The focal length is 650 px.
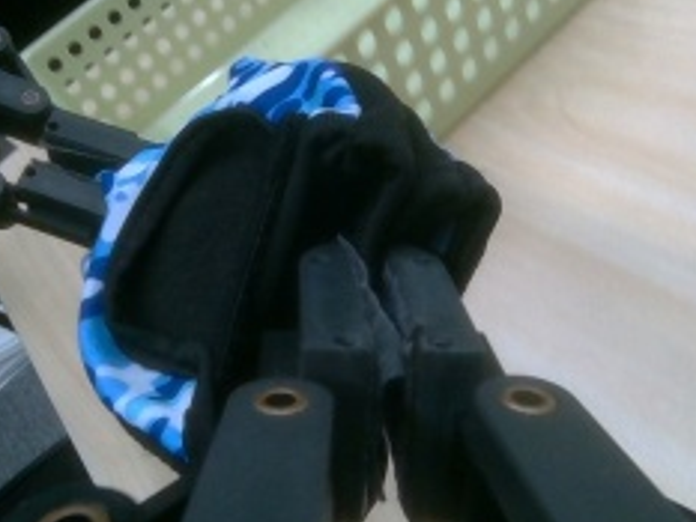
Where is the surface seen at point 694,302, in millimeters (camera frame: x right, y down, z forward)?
(109, 13, 212)

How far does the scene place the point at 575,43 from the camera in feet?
1.018

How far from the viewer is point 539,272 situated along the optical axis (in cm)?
24.1

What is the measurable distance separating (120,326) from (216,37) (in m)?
0.345

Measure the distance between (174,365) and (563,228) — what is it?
0.184 meters

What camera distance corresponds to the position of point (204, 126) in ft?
0.381

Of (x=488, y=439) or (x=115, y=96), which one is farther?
(x=115, y=96)

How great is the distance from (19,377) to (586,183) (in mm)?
1416

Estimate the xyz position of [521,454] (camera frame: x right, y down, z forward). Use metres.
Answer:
(0.016, 0.018, 0.063)

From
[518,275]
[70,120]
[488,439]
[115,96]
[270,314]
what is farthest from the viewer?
[115,96]

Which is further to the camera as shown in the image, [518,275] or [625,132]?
[625,132]

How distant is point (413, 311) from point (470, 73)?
8.87 inches

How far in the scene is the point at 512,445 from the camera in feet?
0.211

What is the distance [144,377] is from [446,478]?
0.053 m

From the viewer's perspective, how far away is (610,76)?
0.289 metres

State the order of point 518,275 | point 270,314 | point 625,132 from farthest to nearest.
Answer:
point 625,132
point 518,275
point 270,314

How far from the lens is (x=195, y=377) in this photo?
0.327ft

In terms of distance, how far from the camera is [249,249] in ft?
0.334

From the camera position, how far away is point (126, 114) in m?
0.398

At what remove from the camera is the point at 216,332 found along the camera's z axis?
9.9 centimetres

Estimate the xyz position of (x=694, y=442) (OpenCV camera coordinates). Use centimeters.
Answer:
(9.6, 5.1, 18.8)

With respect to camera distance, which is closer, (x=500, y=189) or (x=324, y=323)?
(x=324, y=323)

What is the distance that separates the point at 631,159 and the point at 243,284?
0.206 m
